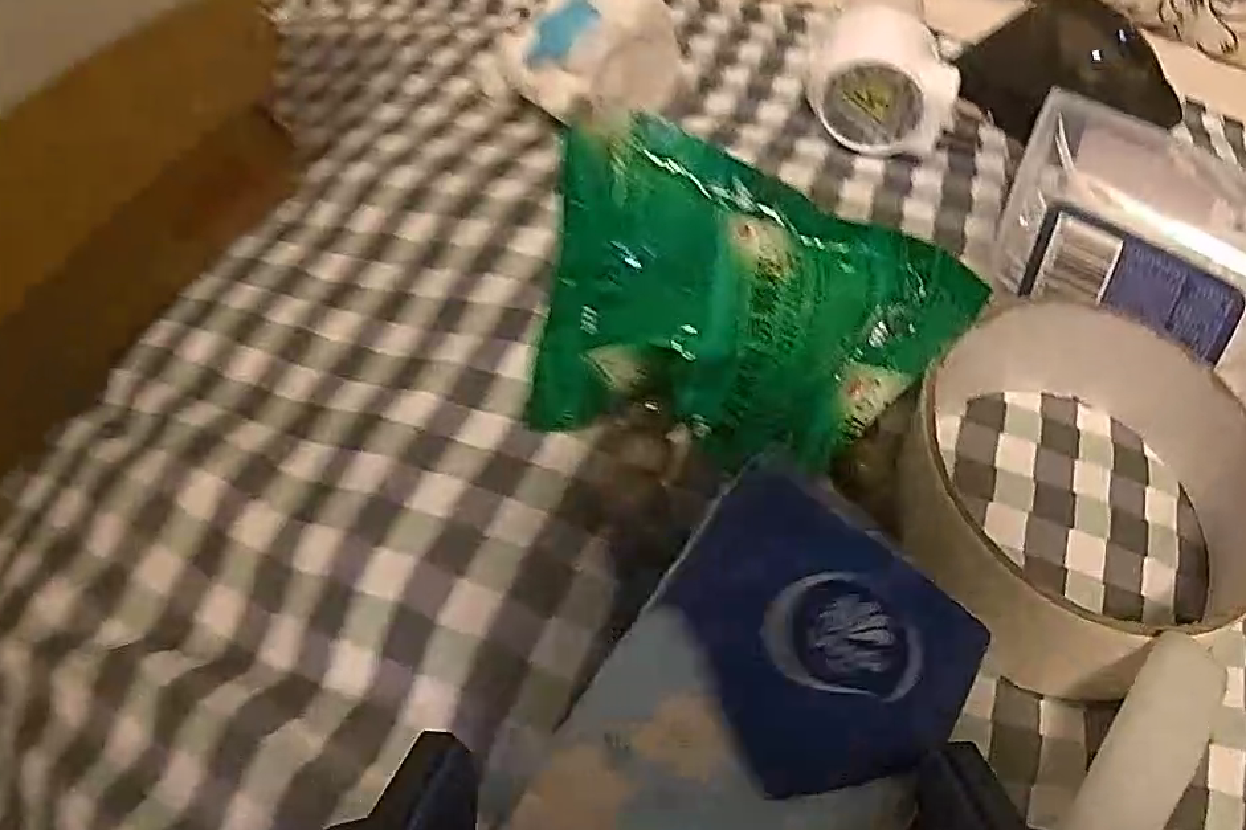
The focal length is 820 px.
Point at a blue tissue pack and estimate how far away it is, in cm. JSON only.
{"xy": [768, 748], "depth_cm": 10.8}
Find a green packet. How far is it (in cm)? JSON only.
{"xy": [728, 298], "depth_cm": 14.5}
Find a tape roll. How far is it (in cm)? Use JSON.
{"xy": [1099, 523], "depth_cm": 16.5}
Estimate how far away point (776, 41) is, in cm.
27.6
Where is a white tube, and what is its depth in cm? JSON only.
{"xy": [1152, 748], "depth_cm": 11.4}
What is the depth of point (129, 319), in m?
0.182
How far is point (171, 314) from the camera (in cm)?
19.5
